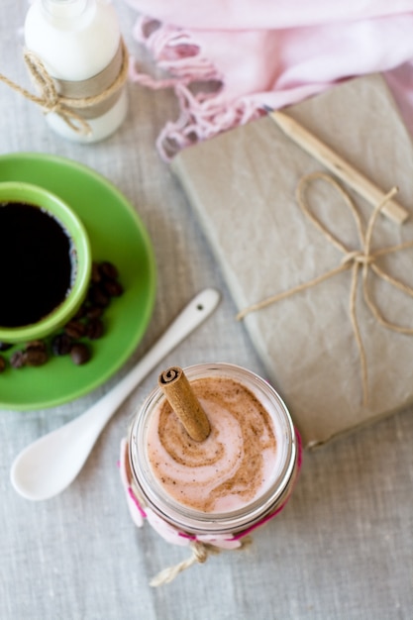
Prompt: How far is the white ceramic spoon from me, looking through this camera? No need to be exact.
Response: ~21 in.

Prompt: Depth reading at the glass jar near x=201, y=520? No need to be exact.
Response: ~18 in.

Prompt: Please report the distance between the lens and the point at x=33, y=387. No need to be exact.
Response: ~21 in.

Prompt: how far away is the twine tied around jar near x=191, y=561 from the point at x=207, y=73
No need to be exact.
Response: ~9 in.

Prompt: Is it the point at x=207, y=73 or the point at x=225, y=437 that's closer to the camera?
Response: The point at x=225, y=437.

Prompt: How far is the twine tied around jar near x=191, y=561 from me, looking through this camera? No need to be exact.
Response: ~19 in.

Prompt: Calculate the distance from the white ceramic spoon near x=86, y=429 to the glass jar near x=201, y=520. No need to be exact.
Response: ~4 in.

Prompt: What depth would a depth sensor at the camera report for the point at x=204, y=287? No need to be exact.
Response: ~22 in.

